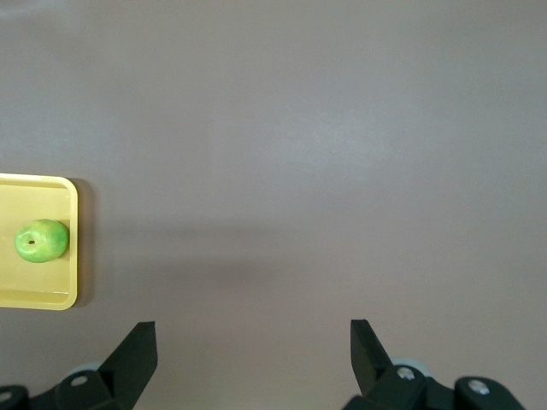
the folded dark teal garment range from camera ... Not in this picture
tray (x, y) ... <35, 202>
